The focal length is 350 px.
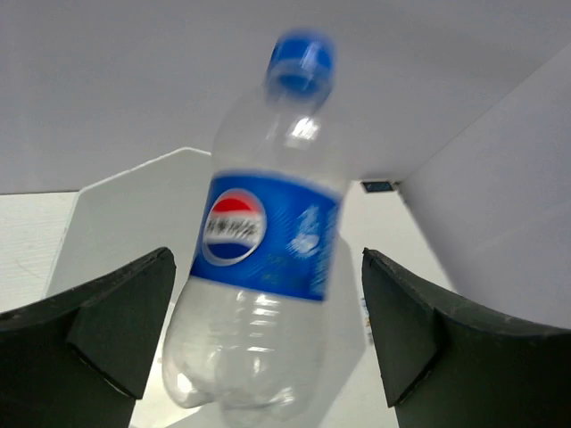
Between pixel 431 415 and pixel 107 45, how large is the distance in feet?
1.299

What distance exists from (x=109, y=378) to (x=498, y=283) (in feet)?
2.780

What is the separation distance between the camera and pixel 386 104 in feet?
1.972

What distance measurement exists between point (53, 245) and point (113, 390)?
444 mm

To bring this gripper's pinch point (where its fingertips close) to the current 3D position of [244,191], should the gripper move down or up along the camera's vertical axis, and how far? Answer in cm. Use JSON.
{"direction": "up", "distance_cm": 2.7}

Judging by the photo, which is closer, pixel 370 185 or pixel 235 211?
pixel 235 211

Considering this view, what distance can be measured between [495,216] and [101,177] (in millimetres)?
768

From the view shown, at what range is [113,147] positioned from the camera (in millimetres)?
463

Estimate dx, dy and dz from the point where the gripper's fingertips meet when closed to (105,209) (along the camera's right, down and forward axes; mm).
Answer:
(-115, -23, 92)

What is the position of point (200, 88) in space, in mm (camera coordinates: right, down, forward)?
(-97, -159, 430)

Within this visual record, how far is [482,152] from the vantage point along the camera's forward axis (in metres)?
0.762

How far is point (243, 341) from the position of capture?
0.405ft

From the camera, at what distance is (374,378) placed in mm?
573

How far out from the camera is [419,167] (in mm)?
889

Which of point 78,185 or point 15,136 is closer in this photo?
point 15,136

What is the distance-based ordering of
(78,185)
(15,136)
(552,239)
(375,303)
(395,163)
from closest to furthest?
(375,303) < (15,136) < (78,185) < (552,239) < (395,163)

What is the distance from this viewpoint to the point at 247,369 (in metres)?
0.122

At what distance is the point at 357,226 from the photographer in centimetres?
74.5

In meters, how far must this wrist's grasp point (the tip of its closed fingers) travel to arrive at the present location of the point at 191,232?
0.207

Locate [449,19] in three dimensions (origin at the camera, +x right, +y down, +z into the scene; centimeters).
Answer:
(23.3, -27.2, 47.4)

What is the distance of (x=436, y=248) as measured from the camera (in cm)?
86.9

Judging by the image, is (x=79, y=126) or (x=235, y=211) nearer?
(x=235, y=211)

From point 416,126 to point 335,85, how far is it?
10.82 inches

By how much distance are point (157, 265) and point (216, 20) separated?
0.321 metres

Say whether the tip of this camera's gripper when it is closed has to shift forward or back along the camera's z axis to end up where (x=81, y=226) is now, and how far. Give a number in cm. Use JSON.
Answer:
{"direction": "forward", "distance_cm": 7.3}

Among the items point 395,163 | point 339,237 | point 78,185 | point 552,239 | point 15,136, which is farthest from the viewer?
point 395,163

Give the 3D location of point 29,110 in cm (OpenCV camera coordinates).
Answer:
(-26.8, -11.5, 37.2)
